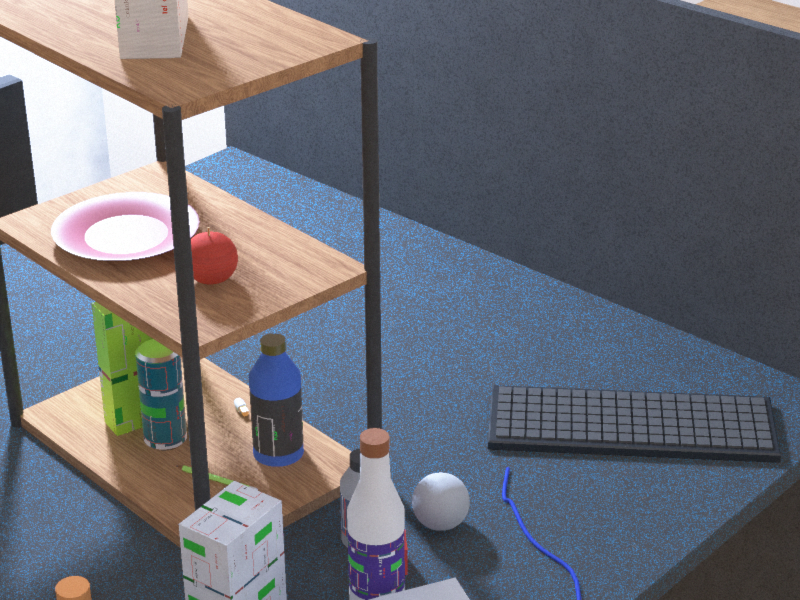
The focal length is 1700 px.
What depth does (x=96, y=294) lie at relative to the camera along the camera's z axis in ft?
6.156

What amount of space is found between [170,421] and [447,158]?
0.694 meters

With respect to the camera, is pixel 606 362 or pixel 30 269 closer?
pixel 606 362

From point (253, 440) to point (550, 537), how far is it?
379mm

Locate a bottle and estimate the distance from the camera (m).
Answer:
[276, 405], 2.005 m

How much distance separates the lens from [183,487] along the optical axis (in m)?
2.014

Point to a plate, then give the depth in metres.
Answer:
(119, 226), 1.996 metres

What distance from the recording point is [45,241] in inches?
77.67

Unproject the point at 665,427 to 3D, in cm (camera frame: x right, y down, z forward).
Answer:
(33.1, 15.9, 211.6)

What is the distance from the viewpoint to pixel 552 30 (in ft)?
7.558

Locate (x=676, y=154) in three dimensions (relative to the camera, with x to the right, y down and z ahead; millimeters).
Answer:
(365, -192, 2240)

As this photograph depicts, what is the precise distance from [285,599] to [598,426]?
49.9 cm

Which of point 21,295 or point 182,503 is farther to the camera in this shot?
point 21,295

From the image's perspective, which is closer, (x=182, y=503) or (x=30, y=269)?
(x=182, y=503)

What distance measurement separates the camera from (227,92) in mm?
1667

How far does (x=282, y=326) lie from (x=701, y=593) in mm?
747

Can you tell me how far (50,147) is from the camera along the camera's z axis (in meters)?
3.285

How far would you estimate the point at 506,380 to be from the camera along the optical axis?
224.3 cm

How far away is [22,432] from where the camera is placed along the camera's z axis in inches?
84.41
